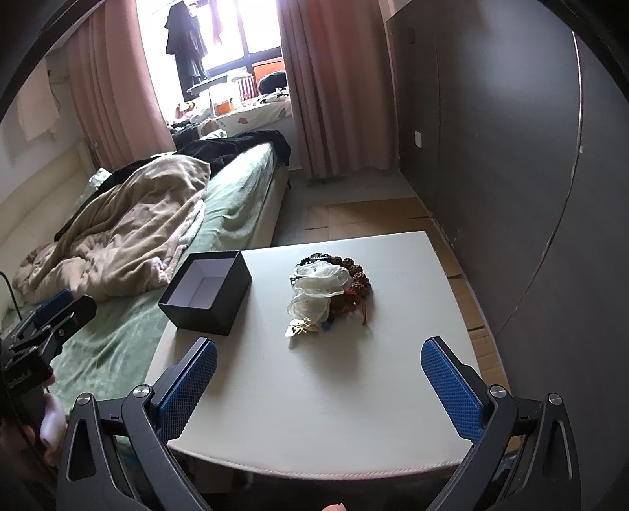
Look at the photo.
What's the 3D distance the bed at (x=220, y=219) to pixel (x=280, y=67)? Answer in cm. Reply in plain English. In the real scene, the bed at (x=220, y=219) and pixel (x=280, y=67) are separated by 215 centimetres, point to point.
depth from camera for the bed at (x=220, y=219)
Answer in cm. Reply in plain English. In this image, the depth of the bed at (x=220, y=219) is roughly 62 centimetres.
How far off is the dark panelled wall at (x=511, y=157) from whoever took this picture? Answer in cm. Reply in plain English. The distance between the lens and the dark panelled wall at (x=511, y=157) is 45 centimetres.
Tell me how far into the scene pixel (x=483, y=282) sits, measured from the camera. Answer in cm. Reply in plain English. Pixel (x=483, y=282) lies at roughly 72 centimetres from the camera.
which of pixel (x=399, y=328) and pixel (x=252, y=114) does the camera see from farther away
Reply in plain English. Looking at pixel (x=399, y=328) and pixel (x=252, y=114), the one further back is pixel (x=252, y=114).
From where this photo was taken, how far away is pixel (x=409, y=98)? Answer in cm. Reply in plain English. The estimated depth of pixel (x=409, y=98) from the camera is 108 centimetres.
Determine whether pixel (x=190, y=398) is positioned farther from the camera than pixel (x=280, y=67). No.
Give me the range from the camera to pixel (x=330, y=212). Answer in cm. Reply in plain English. The estimated depth of pixel (x=330, y=212) from the camera is 137 centimetres.
